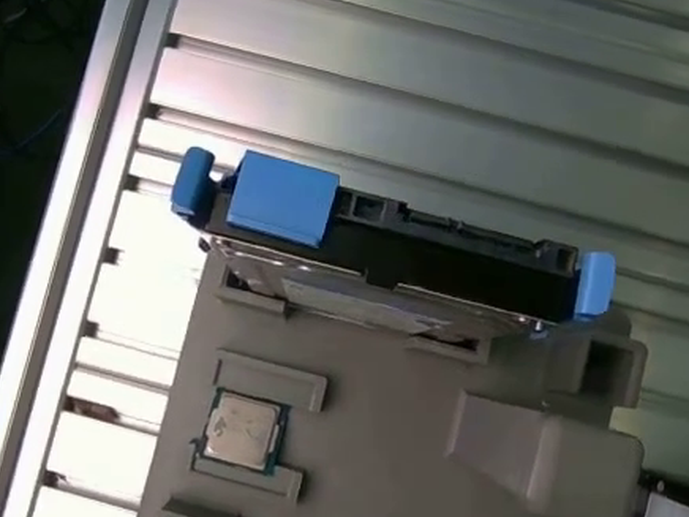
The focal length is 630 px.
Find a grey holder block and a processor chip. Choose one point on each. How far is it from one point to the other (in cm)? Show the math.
Grey holder block: pixel (247, 375), depth ≈ 30.4 cm
Processor chip: pixel (240, 433), depth ≈ 30.2 cm
Gap in the image plane ≈ 2.8 cm
Depth gap = 30.4 - 30.2 = 0.2 cm
Straight-line distance = sqrt(gap in the image plane^2 + depth gap^2) = sqrt(2.8^2 + 0.2^2) = 2.8 cm
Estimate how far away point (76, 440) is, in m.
0.320
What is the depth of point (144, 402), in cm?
32.0
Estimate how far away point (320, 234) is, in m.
0.163
